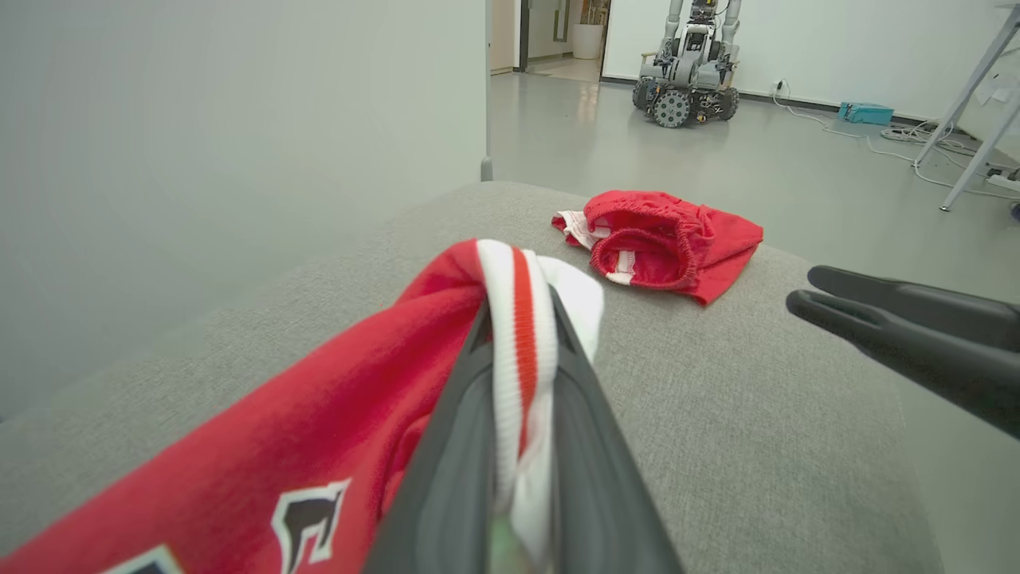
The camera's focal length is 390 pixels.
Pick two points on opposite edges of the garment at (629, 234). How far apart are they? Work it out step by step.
Actual size ≈ 18.8 cm
Opposite edges: (554, 215), (745, 265)
Size in pixels = √((745 − 554)² + (265 − 215)²) = 197 px
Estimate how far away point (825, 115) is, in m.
3.001
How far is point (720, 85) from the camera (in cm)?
254.7
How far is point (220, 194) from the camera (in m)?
0.511
